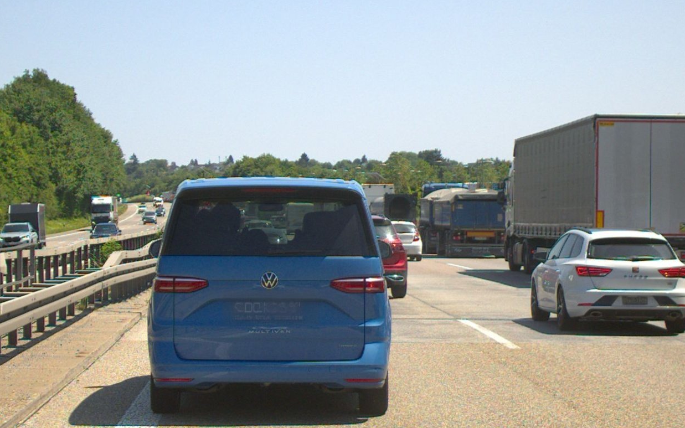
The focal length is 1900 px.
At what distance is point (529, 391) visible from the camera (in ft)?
56.0

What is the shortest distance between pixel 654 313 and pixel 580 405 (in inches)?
368

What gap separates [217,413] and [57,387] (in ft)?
5.95

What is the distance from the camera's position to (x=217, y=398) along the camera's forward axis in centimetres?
1457

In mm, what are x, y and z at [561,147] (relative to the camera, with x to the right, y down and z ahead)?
(5923, -1793, 51489)

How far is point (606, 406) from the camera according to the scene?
15910 millimetres

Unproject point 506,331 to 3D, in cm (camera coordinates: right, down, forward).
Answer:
(223, 157, 2569)

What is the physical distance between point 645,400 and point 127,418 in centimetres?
473

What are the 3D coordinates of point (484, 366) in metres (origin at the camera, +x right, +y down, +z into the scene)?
(1.50, 1.59, 19.99)

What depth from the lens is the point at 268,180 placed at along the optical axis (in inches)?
565

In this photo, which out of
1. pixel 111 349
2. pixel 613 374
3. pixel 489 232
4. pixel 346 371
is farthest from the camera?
pixel 489 232

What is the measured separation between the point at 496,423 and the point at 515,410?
1061mm

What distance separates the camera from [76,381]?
679 inches

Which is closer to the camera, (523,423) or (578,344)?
(523,423)

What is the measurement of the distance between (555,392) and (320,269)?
155 inches

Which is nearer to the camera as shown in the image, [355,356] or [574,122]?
[355,356]

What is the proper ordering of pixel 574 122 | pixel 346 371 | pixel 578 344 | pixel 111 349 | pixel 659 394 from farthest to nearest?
pixel 574 122 → pixel 578 344 → pixel 111 349 → pixel 659 394 → pixel 346 371

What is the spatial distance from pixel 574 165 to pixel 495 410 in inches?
1354

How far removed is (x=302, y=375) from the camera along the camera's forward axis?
1386 cm

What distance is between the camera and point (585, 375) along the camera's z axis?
19.3 m

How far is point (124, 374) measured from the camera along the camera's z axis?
18.6 metres

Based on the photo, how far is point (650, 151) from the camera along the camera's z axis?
143 feet

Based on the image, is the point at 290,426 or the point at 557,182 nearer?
the point at 290,426
